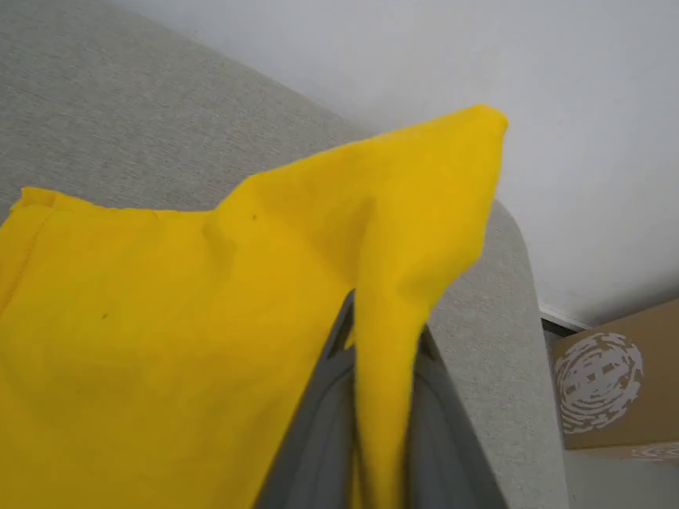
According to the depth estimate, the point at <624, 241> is 61.6 centimeters from the camera.
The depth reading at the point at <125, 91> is 27.8 centimeters.
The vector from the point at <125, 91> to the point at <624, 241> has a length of 73.0 centimeters.
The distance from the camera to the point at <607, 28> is 37.0 centimeters.
